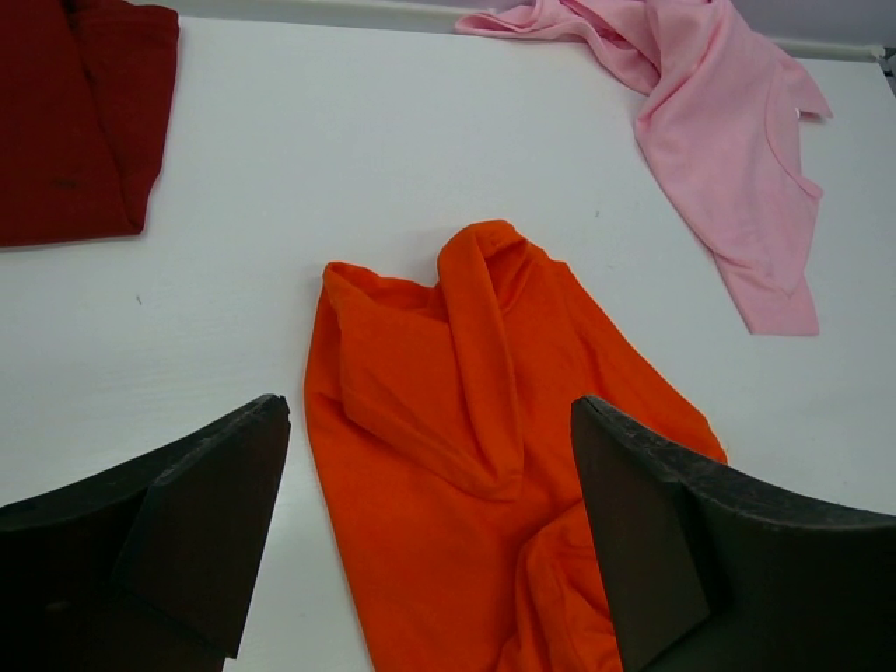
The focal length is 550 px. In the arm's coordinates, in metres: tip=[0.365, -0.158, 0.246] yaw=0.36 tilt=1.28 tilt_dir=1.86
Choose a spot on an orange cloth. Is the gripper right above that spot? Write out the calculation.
Orange cloth: at (443, 385)
Spot straight below the gripper: (356, 494)
Gap right in the picture ≈ 0.052 m
Gap up in the picture ≈ 0.069 m
Picture right, in the arm's axes = (cos(yaw), sin(yaw)) = (cos(0.36), sin(0.36)) = (0.936, 0.352)
Picture up, in the arm's axes = (-sin(yaw), cos(yaw)) = (-0.352, 0.936)
Move = gap right × picture right + gap up × picture up = 0.052 × (0.936, 0.352) + 0.069 × (-0.352, 0.936) = (0.024, 0.083) m
Goal = tip + move = (0.365, -0.158) + (0.024, 0.083) = (0.389, -0.075) m
Distance to move = √(0.024² + 0.083²) = 0.086 m
Lined up (within 0.02 m)? 0.086 ≥ 0.02, so no
